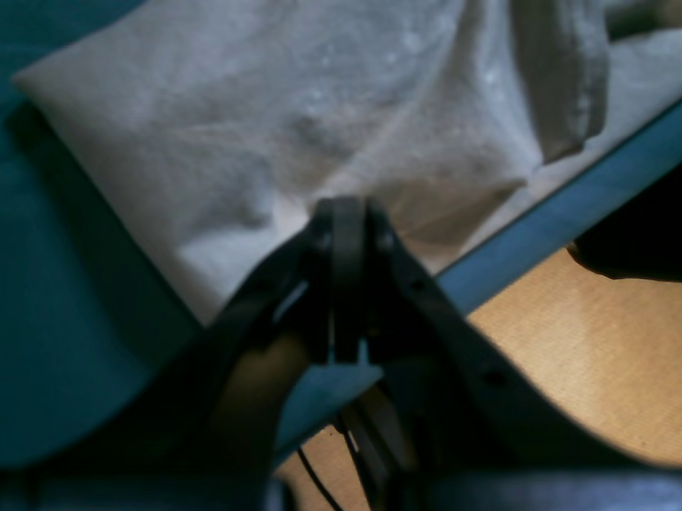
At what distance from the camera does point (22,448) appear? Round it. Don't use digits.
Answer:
Fifteen centimetres
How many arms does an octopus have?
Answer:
An octopus has eight arms.
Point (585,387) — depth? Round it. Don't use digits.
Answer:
One hundred six centimetres
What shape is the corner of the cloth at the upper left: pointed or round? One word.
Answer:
Pointed
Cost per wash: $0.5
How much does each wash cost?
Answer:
$0.5 per wash
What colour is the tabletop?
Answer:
The tabletop is dark teal blue.
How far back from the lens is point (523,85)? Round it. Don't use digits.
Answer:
Sixteen centimetres
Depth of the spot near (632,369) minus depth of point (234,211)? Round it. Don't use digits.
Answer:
Ninety-five centimetres
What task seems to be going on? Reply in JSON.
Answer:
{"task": "handling or folding a cloth"}
